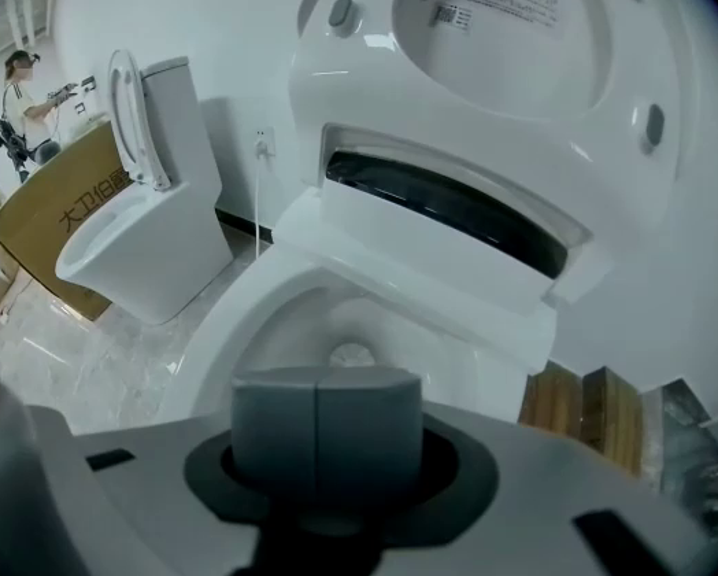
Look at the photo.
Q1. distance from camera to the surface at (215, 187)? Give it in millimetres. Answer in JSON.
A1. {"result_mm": 533}

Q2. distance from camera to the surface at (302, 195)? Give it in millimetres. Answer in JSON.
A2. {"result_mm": 296}

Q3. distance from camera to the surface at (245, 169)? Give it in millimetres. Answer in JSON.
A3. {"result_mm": 583}

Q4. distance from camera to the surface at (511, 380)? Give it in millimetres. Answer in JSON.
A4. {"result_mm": 211}

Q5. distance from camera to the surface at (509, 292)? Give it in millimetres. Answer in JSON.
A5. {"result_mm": 207}

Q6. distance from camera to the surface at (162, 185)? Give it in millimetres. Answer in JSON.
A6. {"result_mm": 386}

